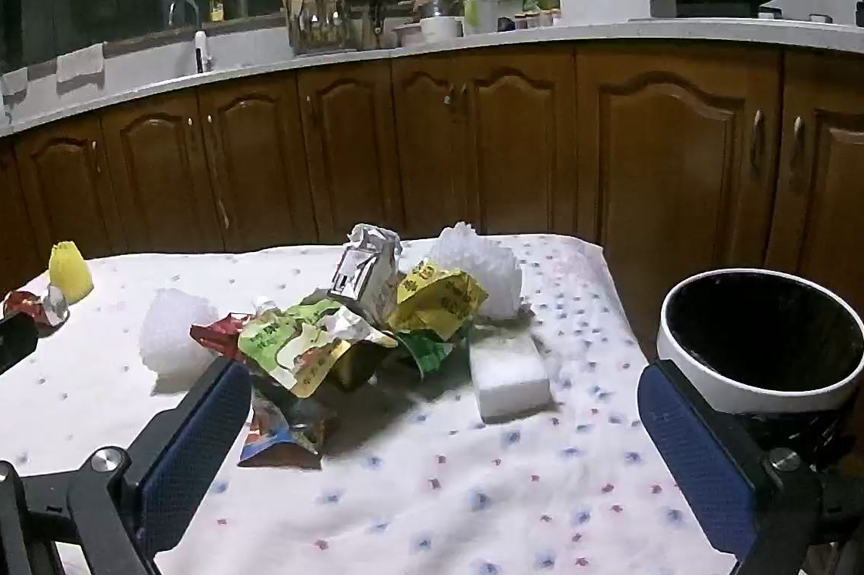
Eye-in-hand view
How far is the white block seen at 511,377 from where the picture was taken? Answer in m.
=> 0.300 m, roughly.
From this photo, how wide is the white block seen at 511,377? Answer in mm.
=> It measures about 52 mm.
